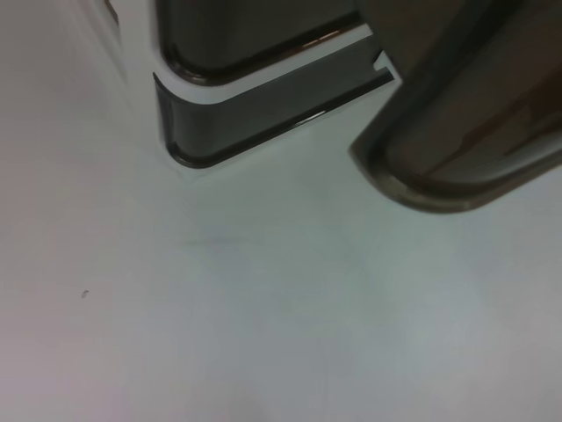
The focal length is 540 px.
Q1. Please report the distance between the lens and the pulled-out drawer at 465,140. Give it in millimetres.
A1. 81

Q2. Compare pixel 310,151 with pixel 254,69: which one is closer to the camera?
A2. pixel 254,69

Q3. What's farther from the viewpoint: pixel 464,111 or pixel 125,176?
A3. pixel 125,176

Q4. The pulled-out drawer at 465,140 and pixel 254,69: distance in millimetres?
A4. 130

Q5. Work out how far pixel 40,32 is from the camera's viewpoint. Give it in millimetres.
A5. 294

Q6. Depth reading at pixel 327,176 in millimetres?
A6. 301

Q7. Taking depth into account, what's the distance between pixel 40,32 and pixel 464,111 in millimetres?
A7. 282

